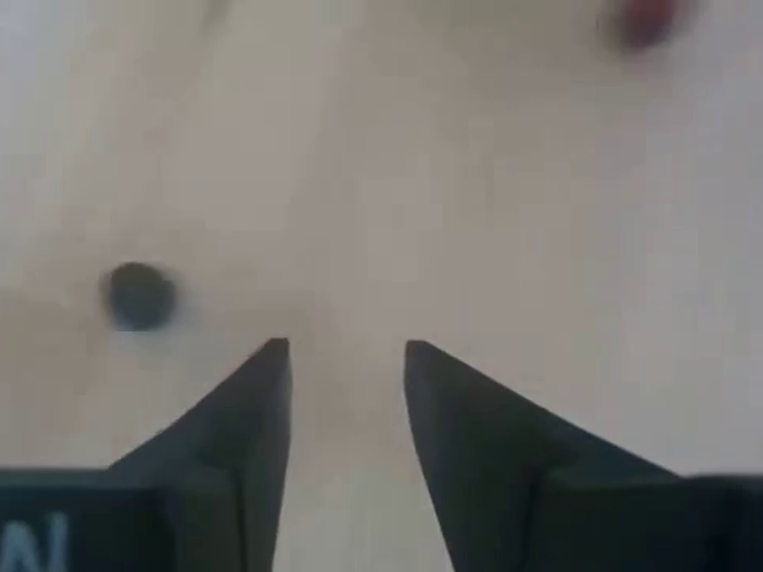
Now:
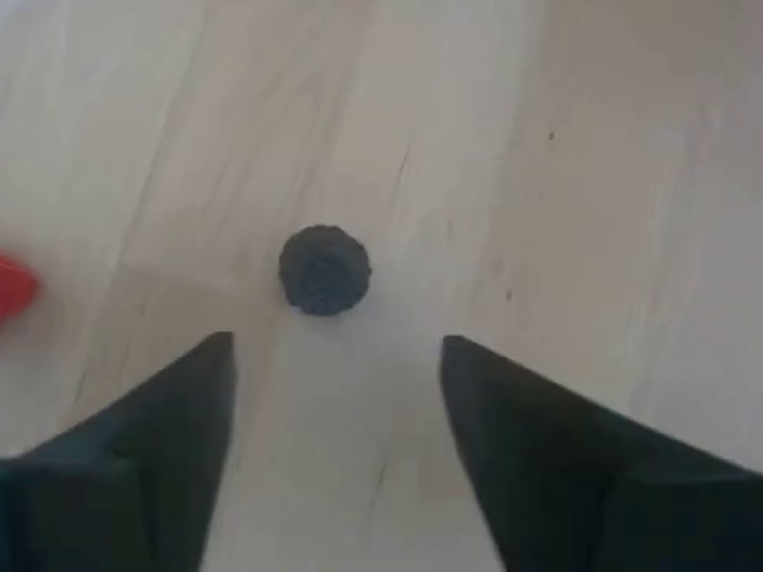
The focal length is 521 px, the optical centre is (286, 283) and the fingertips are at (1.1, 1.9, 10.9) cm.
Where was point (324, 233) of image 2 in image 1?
[132, 270]
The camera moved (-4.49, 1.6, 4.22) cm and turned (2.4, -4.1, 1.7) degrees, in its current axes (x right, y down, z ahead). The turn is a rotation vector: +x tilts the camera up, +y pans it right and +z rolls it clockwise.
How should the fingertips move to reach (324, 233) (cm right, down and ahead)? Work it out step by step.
Same point in image 1: (132, 270)
Lens distortion: small
Without the rotation = (132, 270) rotated by (-2.4, 4.1, -1.7) degrees = (172, 296)
Shift in x = 172 − 324 = -152 px
Pixels from centre = 172 − 286 = -114 px
Depth = (focal length × move right − pixels from centre × move ahead) / shift = (521 × (-4.49) − (-114) × 4.22) / (-152) = (-2339.29 − (-481.08)) / (-152) = -1858.21 / (-152) = 12.2 cm
Right of the camera = (x − centre x) × depth / focal length = (324 − 286) × 12.2 / 521 = 0.9 cm
Down from the camera = (y − centre y) × depth / focal length = (233 − 283) × 12.2 / 521 = -1.2 cm
From the fingertips = (right, down, depth) − fingertips = (0.9, -1.2, 12.2) − (1.1, 1.9, 10.9) = (-0.2, -3.1, 1.3) cm
If I closed now, would that point be between the fingertips? no
